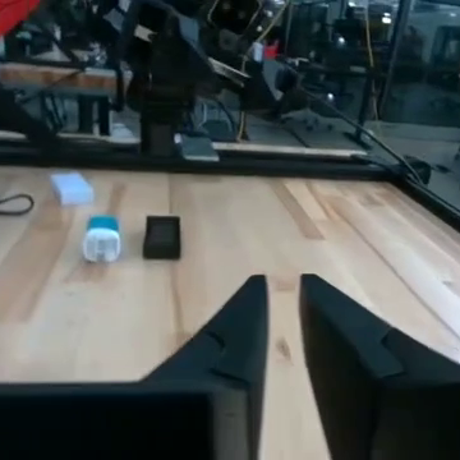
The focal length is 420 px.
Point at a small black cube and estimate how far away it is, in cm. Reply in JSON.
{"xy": [161, 238], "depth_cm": 38.8}
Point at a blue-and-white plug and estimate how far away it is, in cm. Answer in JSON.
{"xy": [102, 238], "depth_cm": 35.4}
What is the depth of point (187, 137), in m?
0.658
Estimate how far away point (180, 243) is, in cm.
40.9
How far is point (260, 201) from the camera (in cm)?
53.4
